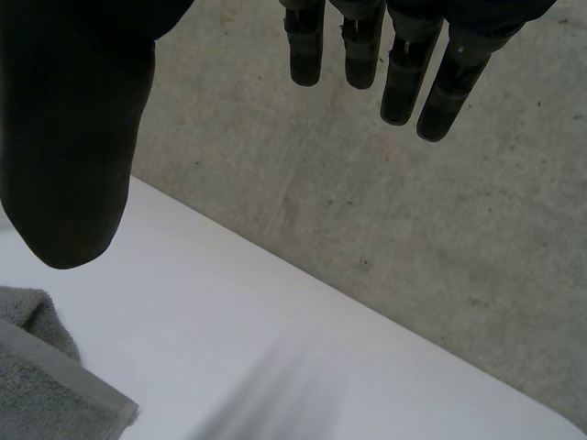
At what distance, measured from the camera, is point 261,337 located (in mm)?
474

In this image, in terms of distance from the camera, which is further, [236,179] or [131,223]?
[236,179]

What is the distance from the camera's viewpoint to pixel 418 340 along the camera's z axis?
65.4 centimetres

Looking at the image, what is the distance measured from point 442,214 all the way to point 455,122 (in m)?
0.161

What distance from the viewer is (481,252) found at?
2.054 ft

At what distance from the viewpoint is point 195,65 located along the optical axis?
77.7 centimetres

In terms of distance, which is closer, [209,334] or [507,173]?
[209,334]

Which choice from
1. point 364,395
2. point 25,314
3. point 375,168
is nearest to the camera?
point 25,314

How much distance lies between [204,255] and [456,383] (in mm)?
459

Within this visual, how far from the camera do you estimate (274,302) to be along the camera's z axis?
0.572 meters

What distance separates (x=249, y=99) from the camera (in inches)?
29.27

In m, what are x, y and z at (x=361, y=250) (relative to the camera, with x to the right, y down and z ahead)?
(0.138, 0.065, 0.700)

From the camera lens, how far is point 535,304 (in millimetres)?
606

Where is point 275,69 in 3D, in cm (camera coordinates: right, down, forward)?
(-2.9, -29.4, 71.6)

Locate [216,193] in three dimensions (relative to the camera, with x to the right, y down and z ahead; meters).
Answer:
(-0.161, -0.051, 0.798)

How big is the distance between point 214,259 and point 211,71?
409 mm

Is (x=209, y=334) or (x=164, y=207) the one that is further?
(x=164, y=207)

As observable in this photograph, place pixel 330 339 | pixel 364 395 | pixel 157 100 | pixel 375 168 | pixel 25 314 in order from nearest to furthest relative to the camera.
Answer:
pixel 25 314 < pixel 364 395 < pixel 330 339 < pixel 375 168 < pixel 157 100

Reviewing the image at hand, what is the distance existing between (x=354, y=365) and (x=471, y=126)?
433mm

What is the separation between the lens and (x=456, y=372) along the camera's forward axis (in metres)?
0.599

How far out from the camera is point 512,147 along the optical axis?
0.591 m

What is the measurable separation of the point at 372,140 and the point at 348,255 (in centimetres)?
22.4

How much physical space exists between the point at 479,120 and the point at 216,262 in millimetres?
506
